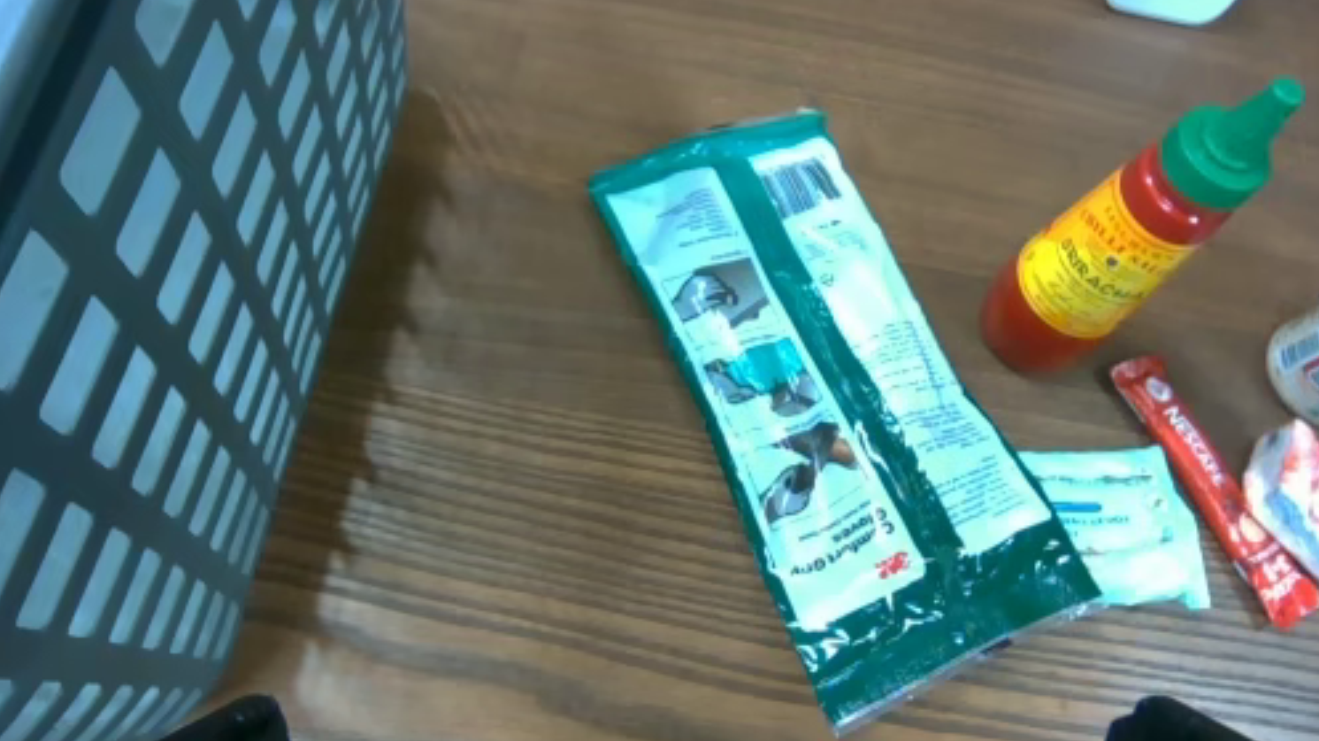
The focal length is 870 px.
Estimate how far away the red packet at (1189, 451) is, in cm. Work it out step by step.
Real span: about 15.2 cm
Opposite edges: (1126, 361), (1302, 614)
Span in the image = sqrt((1302 - 1126)^2 + (614 - 361)^2) = 308 px
Depth = focal length * real span / span in the image = 870 * 15.2 / 308 = 42.9 cm
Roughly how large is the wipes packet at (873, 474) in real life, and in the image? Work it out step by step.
Real span: about 29.4 cm
Opposite edges: (705, 134), (965, 660)
Span in the image = sqrt((965 - 705)^2 + (660 - 134)^2) = 587 px
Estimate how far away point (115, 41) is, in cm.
16.7
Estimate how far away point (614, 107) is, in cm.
47.3
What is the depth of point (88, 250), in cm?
17.6
